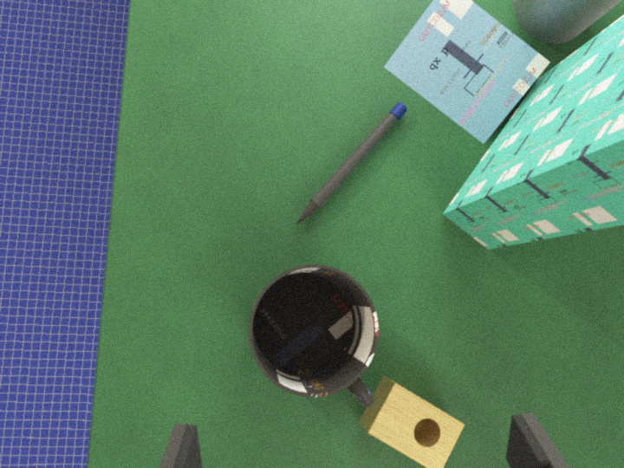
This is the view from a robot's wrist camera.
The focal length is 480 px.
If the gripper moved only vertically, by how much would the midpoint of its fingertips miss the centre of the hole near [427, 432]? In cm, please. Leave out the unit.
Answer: 13.5
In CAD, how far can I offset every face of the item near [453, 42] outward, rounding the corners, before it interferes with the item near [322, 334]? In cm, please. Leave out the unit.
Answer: 18.8
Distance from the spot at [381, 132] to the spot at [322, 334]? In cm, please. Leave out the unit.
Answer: 18.4
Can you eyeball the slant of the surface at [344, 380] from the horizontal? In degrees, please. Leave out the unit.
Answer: 89
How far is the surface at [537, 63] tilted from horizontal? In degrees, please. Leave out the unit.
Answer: 20
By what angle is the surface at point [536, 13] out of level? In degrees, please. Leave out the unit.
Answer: 90
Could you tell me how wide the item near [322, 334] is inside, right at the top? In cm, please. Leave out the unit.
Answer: 8.6
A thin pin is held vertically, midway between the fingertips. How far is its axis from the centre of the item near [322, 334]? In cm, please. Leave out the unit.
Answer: 2.1
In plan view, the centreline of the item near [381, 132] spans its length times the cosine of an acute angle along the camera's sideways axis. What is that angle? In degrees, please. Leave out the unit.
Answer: 49
